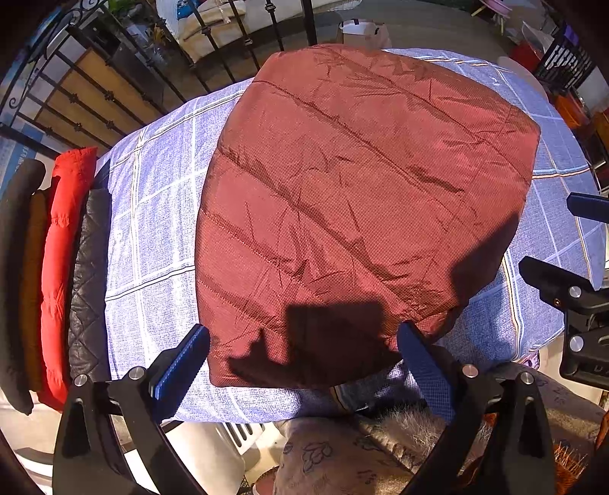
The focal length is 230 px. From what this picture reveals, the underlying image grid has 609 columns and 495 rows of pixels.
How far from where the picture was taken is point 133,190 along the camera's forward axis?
0.390 m

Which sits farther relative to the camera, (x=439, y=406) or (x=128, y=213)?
(x=128, y=213)

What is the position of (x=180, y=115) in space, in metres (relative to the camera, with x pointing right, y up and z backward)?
(-0.276, 0.315, -0.403)

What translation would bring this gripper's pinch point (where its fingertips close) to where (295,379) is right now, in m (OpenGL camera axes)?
(-0.009, -0.096, -0.094)

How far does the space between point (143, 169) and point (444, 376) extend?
22.18 inches

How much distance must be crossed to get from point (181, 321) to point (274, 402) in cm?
19.3

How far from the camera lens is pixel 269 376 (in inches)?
8.95

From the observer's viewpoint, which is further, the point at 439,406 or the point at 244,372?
the point at 244,372

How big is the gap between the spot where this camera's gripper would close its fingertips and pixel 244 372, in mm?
151

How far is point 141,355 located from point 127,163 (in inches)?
16.85

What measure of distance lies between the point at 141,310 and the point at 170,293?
0.085 m

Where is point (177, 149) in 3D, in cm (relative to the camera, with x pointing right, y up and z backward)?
(-25.2, 21.2, -38.5)

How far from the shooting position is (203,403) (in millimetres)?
284

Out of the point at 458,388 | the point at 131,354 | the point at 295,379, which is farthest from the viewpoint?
the point at 131,354

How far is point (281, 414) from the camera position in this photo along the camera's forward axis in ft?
0.905

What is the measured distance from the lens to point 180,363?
0.079 meters

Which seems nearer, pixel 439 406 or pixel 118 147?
pixel 439 406

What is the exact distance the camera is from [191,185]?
366mm

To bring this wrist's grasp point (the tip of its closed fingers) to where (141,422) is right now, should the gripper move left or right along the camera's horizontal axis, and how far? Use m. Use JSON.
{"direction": "left", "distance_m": 0.045}

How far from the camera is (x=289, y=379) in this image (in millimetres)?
225

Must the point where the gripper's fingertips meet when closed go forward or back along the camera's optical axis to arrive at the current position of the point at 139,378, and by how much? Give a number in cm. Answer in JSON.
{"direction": "back", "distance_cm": 7.0}

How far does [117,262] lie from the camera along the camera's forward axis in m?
0.372

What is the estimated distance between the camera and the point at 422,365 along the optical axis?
8.3 centimetres

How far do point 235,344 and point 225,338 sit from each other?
0.52 inches

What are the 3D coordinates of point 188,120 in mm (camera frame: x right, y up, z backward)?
(-244, 287, -395)

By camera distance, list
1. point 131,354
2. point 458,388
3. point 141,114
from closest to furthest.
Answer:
point 458,388 → point 131,354 → point 141,114

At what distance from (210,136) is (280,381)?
0.418 m
